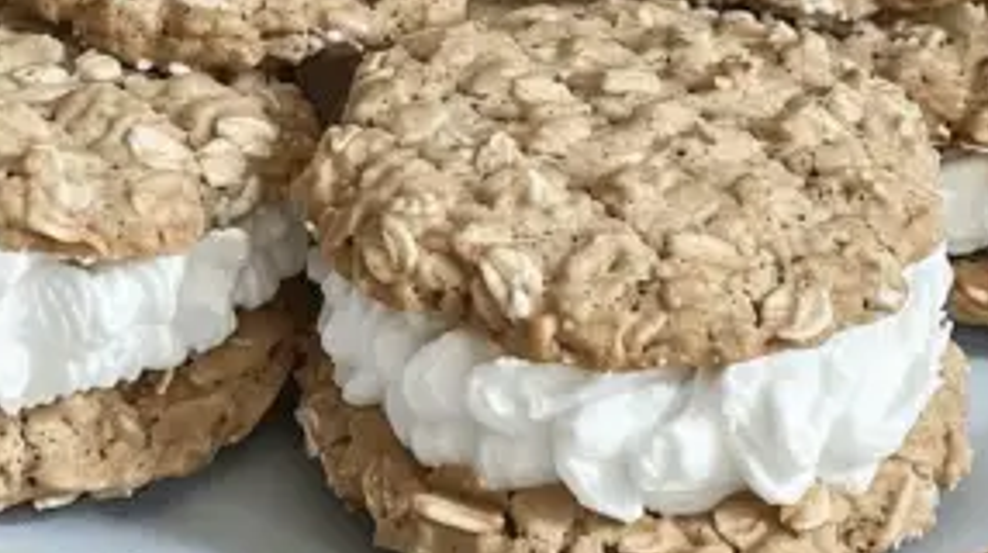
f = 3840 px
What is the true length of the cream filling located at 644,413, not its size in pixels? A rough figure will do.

0.06m

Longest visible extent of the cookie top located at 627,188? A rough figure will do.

0.07m

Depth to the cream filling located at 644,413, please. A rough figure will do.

0.43m

